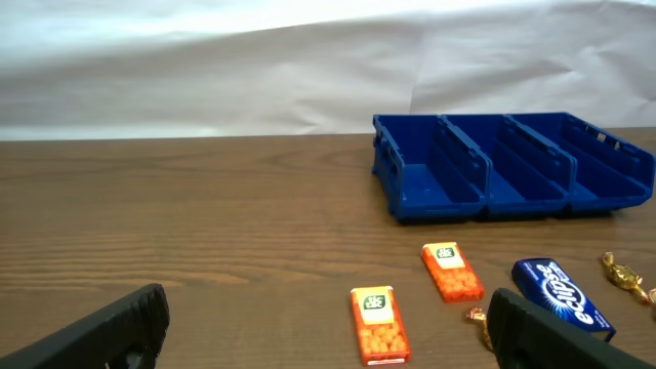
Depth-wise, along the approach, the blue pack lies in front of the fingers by 16 centimeters.
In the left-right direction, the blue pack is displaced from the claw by 19 centimeters to the right.
